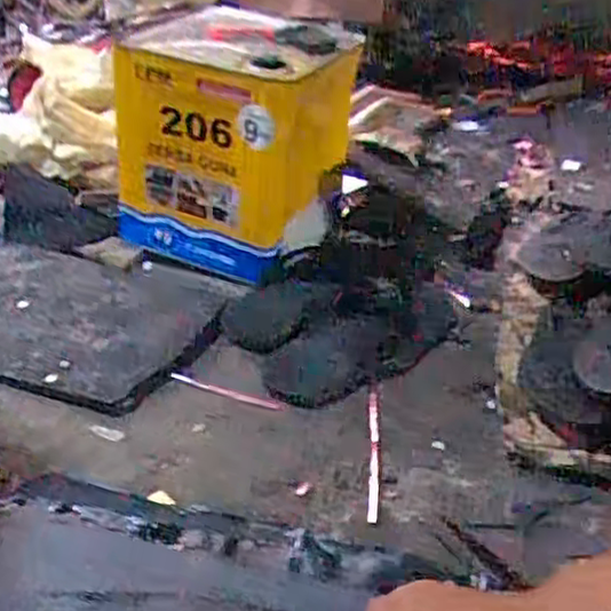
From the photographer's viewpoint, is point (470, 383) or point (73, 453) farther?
point (470, 383)

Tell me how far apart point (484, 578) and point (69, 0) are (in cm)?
143.1

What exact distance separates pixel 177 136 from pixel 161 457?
0.36 metres

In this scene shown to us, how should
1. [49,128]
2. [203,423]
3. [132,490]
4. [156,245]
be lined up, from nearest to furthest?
1. [132,490]
2. [203,423]
3. [156,245]
4. [49,128]

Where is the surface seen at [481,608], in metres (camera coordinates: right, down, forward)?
(0.092, 0.158, 0.417)

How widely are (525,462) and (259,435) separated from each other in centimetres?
24.2

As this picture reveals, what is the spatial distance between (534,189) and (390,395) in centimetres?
52.6

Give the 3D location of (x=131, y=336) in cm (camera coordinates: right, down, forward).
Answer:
(-18.9, 3.4, 86.2)

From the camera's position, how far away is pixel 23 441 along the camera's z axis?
72.0 cm

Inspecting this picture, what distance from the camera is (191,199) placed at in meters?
0.93

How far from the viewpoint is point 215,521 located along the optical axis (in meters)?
0.64

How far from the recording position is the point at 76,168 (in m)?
1.08

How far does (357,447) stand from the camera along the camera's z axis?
0.72m

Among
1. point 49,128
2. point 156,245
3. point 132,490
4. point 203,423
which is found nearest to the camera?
point 132,490

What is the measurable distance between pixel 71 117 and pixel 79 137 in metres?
0.03

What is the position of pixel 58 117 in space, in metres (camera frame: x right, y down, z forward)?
(-0.330, -0.252, 1.072)

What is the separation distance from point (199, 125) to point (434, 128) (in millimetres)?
407

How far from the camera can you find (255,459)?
0.71 meters

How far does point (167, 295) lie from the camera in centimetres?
92.3

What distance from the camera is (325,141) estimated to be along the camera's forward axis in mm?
920

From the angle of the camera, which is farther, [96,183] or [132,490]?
[96,183]

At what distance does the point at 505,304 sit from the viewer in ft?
3.08

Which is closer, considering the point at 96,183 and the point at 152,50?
the point at 152,50
